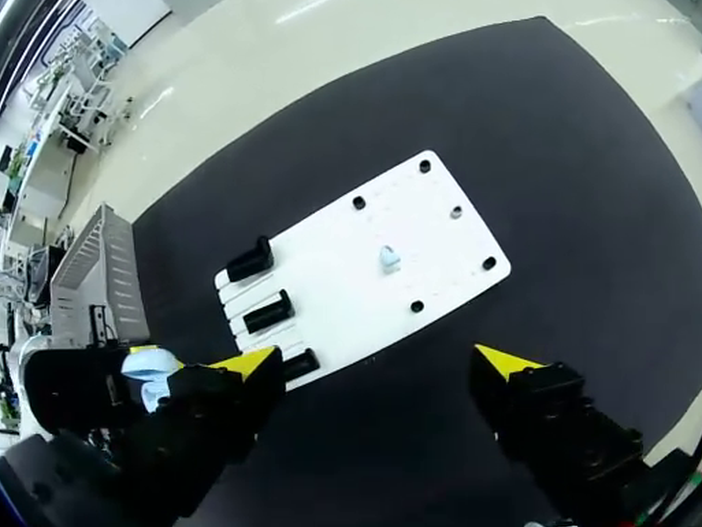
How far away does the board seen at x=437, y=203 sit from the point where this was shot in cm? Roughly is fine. 29
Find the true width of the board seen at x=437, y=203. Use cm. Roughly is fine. 16
